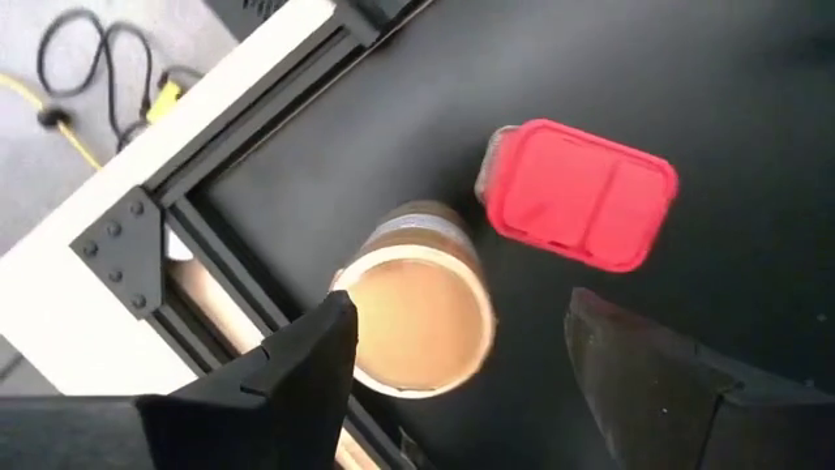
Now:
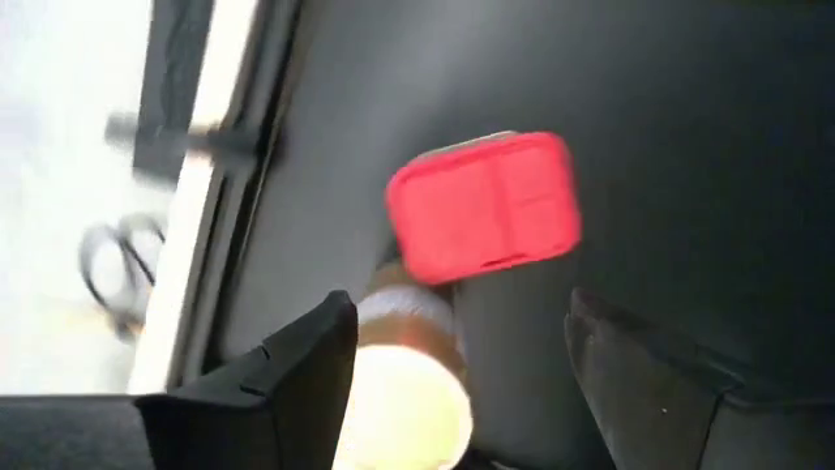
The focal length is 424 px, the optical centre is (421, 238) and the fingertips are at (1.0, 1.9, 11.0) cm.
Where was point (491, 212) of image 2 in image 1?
[588, 203]
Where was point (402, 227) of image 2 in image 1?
[505, 173]
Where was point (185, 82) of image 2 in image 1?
out of view
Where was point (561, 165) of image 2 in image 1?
[666, 200]
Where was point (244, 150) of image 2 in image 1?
[371, 18]
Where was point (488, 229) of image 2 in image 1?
[575, 214]
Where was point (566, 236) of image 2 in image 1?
[632, 260]
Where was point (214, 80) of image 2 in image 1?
out of view
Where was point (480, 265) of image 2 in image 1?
[547, 241]
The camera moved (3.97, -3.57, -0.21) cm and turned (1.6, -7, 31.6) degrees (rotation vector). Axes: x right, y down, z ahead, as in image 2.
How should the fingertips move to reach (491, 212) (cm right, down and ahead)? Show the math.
In image 1: (588, 203)
Lens distortion: small
Corrected for the turn = (588, 203) rotated by (-1.6, 7, -31.6) degrees = (604, 112)
Parallax in x = 604 - 491 = 113 px
Pixels from centre = 604 - 421 = 183 px
Depth = (focal length * move right - pixels from centre * move ahead) / parallax = (424 * 3.97 - 183 * (-0.21)) / 113 = (1683.28 - (-38.43)) / 113 = 1721.71 / 113 = 15.2 cm
Right of the camera = (x - centre x) * depth / focal length = (491 - 421) * 15.2 / 424 = 2.5 cm
Down from the camera = (y - centre y) * depth / focal length = (212 - 238) * 15.2 / 424 = -0.9 cm
Offset = (right, down, depth) - fingertips = (2.5, -0.9, 15.2) - (1.0, 1.9, 11.0) = (1.5, -2.8, 4.2) cm
Between the fingers? no
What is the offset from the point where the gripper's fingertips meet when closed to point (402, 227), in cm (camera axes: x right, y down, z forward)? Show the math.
In image 1: (505, 173)
Lens distortion: small
Corrected for the turn = (505, 173) rotated by (-1.6, 7, -31.6) degrees = (512, 134)
Parallax in x = 512 - 402 = 110 px
Pixels from centre = 512 - 421 = 91 px
Depth = (focal length * move right - pixels from centre * move ahead) / parallax = (424 * 3.97 - 91 * (-0.21)) / 110 = (1683.28 - (-19.11)) / 110 = 1702.39 / 110 = 15.5 cm
Right of the camera = (x - centre x) * depth / focal length = (402 - 421) * 15.5 / 424 = -0.7 cm
Down from the camera = (y - centre y) * depth / focal length = (227 - 238) * 15.5 / 424 = -0.4 cm
Offset = (right, down, depth) - fingertips = (-0.7, -0.4, 15.5) - (1.0, 1.9, 11.0) = (-1.7, -2.3, 4.5) cm
Between the fingers? no
